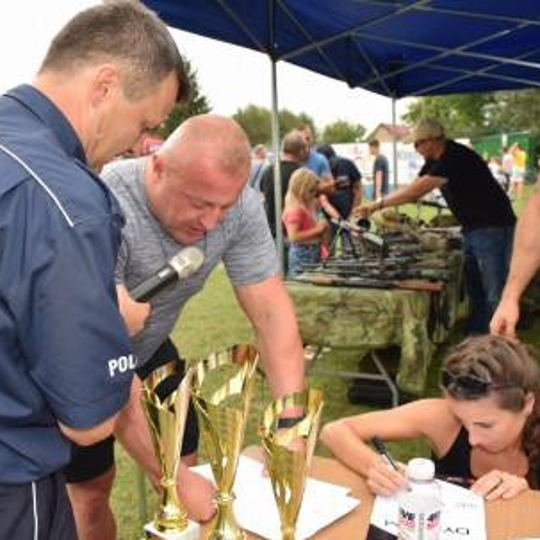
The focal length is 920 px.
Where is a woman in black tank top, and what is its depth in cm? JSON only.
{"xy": [474, 428], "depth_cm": 173.8}
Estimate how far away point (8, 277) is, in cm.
111.4
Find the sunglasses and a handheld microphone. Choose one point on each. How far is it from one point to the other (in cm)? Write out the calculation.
Sunglasses: at (473, 385), depth: about 172.7 cm
Handheld microphone: at (170, 275), depth: about 141.5 cm
Difference across the image: about 58.9 cm
Depth difference = 172.7 - 141.5 = 31.2 cm
Distance = sqrt(difference across the image^2 + depth difference^2) = sqrt(58.9^2 + 31.2^2) = 66.7 cm
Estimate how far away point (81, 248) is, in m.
1.119
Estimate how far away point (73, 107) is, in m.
1.261
